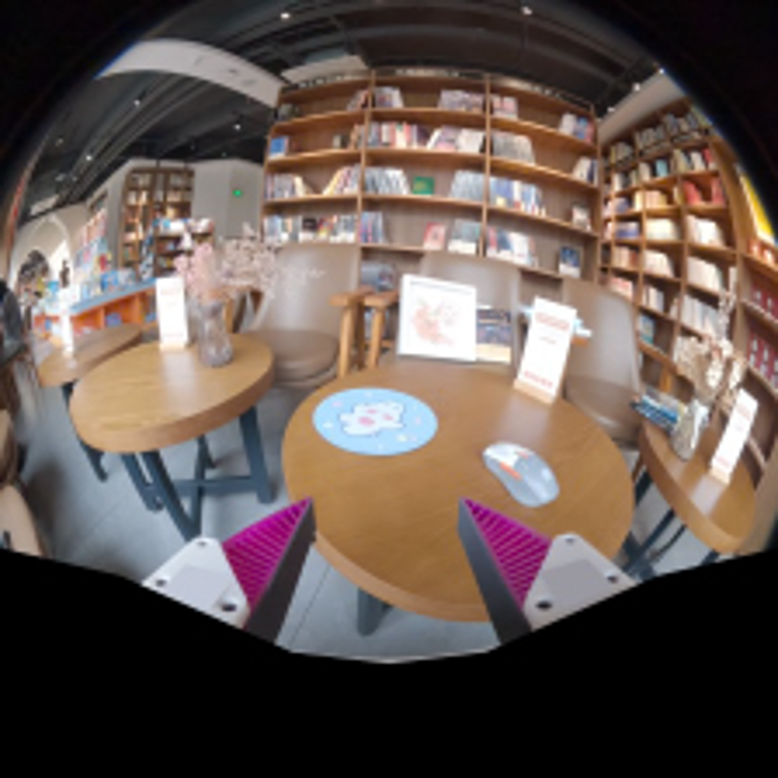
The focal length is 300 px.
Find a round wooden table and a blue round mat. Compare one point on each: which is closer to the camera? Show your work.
Round wooden table: pixel (366, 522), depth ~ 31.0 cm
Blue round mat: pixel (376, 421), depth ~ 49.5 cm
Comparison: 31.0 < 49.5
Closer: round wooden table
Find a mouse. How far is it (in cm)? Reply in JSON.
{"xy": [522, 470], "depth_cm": 35.5}
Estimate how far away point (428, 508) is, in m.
0.34
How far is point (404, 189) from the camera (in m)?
1.78
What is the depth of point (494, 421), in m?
0.53
